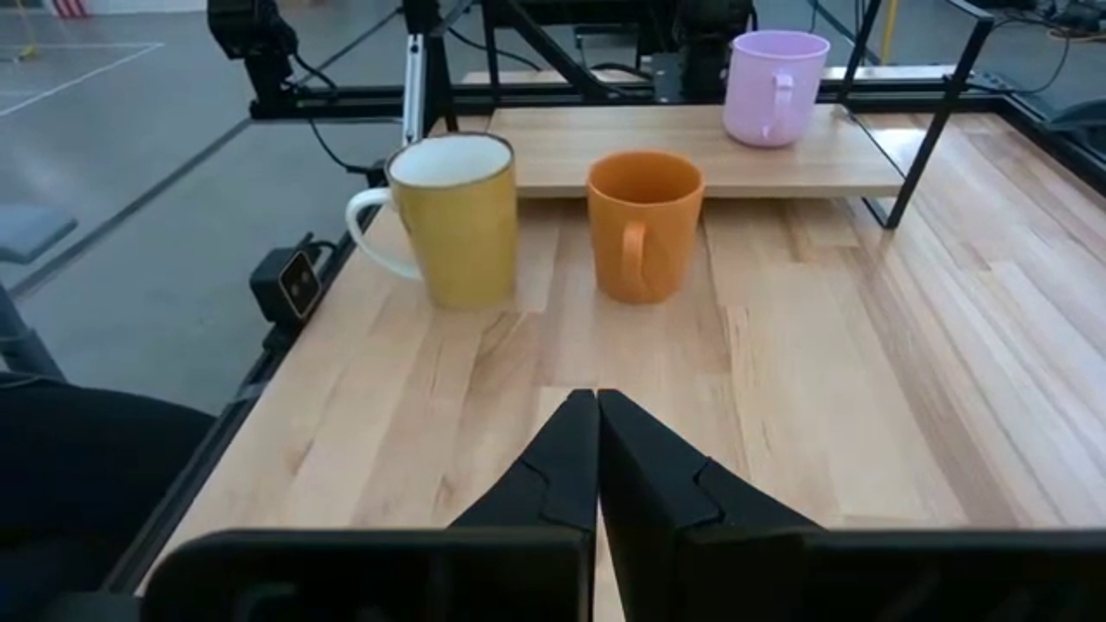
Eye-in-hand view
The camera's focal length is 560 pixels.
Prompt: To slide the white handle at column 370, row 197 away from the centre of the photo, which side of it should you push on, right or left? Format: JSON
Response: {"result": "right"}

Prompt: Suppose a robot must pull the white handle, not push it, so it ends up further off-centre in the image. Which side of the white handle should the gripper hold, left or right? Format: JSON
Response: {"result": "left"}

